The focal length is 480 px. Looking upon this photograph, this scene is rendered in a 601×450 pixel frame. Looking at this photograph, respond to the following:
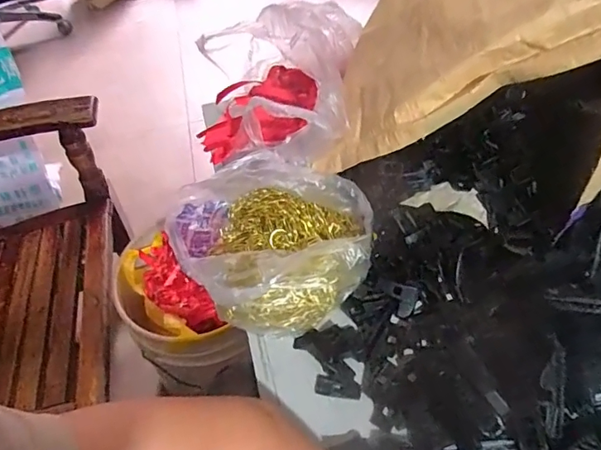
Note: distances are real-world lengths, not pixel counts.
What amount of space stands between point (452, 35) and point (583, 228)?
9.15 inches

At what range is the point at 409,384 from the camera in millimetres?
479

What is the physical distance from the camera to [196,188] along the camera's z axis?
22.75 inches

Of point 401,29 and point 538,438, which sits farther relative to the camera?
point 401,29

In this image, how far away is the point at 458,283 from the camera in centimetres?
53.4

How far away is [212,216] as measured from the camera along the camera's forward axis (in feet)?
2.04

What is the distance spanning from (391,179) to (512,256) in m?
0.16

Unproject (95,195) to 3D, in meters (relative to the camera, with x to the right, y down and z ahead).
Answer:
(-0.450, -0.065, 1.029)

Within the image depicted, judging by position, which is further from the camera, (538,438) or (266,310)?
(266,310)

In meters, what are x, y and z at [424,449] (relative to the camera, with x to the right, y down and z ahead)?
(0.105, 0.191, 0.434)

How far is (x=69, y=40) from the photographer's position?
7.250ft

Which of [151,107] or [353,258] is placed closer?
[353,258]

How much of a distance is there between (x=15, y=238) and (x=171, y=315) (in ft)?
1.52

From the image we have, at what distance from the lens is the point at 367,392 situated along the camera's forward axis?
0.48m

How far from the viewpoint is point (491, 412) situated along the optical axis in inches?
17.24

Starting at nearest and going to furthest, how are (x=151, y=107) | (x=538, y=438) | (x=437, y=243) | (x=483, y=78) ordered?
(x=538, y=438)
(x=483, y=78)
(x=437, y=243)
(x=151, y=107)

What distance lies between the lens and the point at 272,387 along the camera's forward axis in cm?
47.9

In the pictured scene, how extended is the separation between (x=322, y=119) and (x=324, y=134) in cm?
1.9

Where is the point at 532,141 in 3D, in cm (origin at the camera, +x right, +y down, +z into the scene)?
(26.2, -9.5, 55.7)

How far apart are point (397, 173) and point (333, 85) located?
0.454 ft

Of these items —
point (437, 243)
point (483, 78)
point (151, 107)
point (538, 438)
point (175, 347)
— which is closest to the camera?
point (538, 438)

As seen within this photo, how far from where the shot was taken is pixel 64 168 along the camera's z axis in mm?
1532

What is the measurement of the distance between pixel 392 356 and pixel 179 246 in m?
0.27
